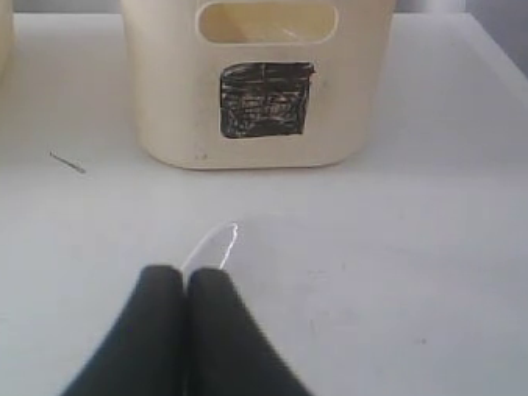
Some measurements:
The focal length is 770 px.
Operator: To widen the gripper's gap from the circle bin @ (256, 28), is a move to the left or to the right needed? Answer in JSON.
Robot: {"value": "left"}
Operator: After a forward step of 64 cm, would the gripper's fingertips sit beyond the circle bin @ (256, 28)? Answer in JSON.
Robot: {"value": true}
